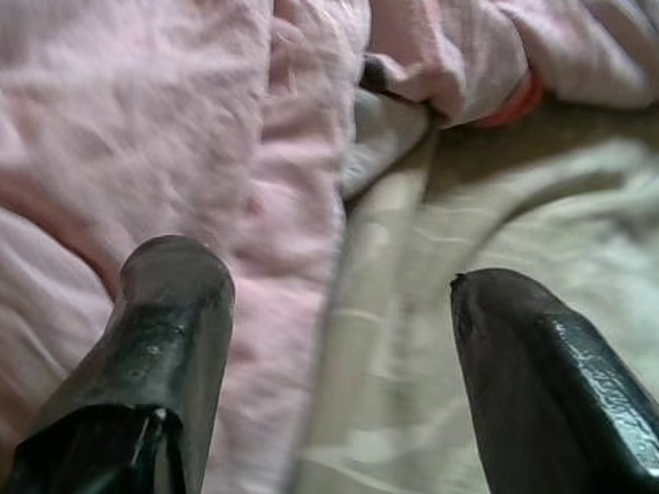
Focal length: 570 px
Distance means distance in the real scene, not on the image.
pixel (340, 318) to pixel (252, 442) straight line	2.8 inches
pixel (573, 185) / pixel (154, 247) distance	11.3 inches
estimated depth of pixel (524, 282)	3.7 inches
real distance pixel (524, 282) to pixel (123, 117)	4.2 inches
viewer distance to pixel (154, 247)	4.3 inches
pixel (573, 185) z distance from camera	13.1 inches
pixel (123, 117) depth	5.6 inches
